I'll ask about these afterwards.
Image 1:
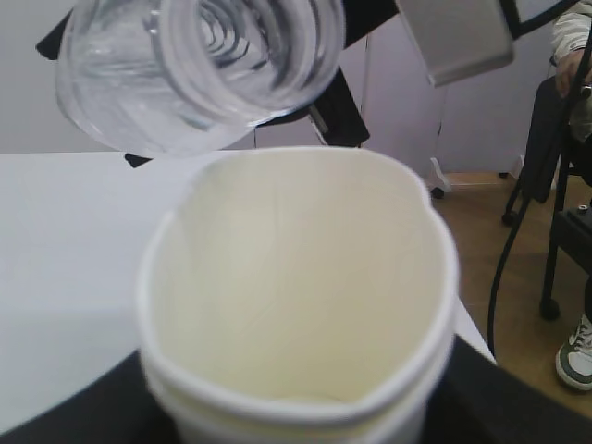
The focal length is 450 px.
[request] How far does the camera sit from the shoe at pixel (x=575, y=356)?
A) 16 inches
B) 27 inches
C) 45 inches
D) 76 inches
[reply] C
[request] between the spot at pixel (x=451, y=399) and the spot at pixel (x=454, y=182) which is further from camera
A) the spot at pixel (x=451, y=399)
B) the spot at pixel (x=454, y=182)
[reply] B
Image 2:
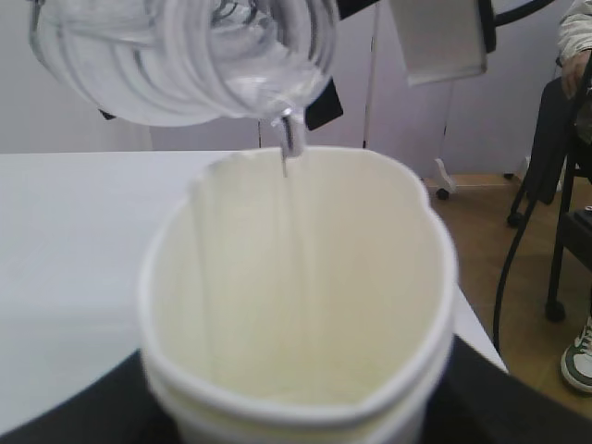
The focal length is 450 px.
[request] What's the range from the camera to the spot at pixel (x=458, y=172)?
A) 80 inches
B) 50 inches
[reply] A
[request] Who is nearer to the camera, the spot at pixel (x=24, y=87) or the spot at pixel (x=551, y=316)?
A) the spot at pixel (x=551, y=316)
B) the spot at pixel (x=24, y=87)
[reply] B
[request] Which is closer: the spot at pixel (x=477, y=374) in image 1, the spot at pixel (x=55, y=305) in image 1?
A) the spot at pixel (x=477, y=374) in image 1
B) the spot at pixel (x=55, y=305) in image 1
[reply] A
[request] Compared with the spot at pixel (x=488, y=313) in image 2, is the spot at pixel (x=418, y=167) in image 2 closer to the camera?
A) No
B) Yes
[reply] A
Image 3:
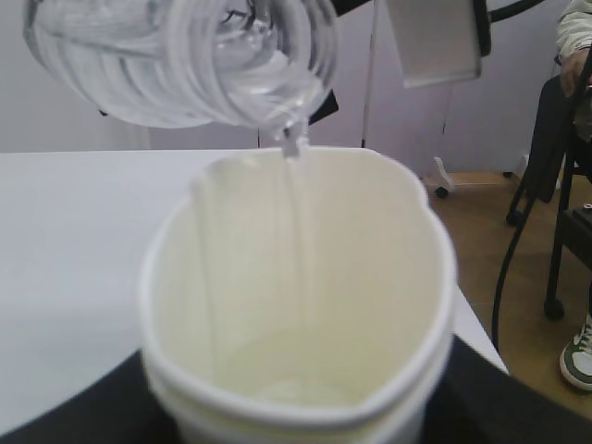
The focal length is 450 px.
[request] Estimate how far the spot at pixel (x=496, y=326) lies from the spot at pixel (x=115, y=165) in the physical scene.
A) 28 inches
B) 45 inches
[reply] B
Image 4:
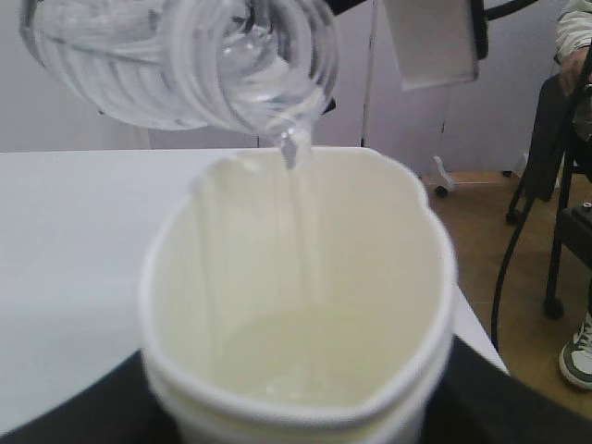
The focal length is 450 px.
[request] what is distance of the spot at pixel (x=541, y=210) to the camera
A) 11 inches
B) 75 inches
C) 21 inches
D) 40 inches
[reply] B
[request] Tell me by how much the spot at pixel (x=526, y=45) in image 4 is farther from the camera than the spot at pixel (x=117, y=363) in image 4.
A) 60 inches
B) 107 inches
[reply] A
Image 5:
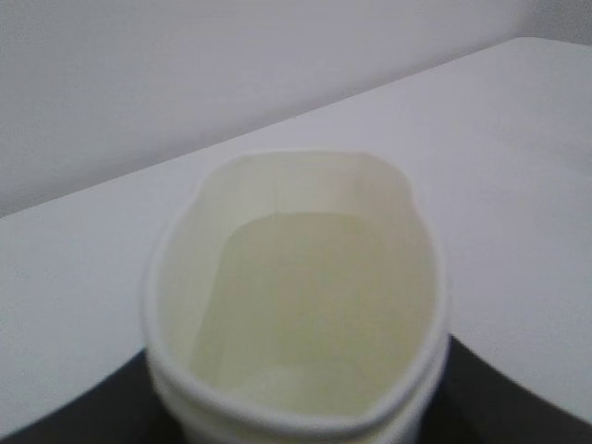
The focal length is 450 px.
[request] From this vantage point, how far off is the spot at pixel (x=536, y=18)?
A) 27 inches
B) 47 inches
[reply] A
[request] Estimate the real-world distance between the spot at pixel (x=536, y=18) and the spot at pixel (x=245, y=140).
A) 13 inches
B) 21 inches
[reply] B
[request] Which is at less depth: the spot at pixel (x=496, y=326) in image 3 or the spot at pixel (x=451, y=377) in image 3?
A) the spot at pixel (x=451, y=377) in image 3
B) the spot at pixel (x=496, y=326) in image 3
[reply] A
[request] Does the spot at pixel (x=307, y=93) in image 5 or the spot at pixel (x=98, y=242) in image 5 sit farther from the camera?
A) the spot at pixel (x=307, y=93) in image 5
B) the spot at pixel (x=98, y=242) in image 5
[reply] A
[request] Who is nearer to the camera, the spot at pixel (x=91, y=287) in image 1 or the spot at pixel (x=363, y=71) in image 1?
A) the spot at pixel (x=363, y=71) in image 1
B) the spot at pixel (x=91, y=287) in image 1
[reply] B
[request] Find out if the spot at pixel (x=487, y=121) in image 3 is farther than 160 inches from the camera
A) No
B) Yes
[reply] A
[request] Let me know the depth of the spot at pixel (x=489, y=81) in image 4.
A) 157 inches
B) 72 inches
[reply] B
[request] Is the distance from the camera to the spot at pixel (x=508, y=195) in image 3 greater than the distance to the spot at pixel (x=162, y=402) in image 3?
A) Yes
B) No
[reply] A
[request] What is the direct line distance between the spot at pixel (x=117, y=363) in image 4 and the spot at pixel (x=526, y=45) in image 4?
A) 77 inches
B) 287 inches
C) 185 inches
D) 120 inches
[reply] A
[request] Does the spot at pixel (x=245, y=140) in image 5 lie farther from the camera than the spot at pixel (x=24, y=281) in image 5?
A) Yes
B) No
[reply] A
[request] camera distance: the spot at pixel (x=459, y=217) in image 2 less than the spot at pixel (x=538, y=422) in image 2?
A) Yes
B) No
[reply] B
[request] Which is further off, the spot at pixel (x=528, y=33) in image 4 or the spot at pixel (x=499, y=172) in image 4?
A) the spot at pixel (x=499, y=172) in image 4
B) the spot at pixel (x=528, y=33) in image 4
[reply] A
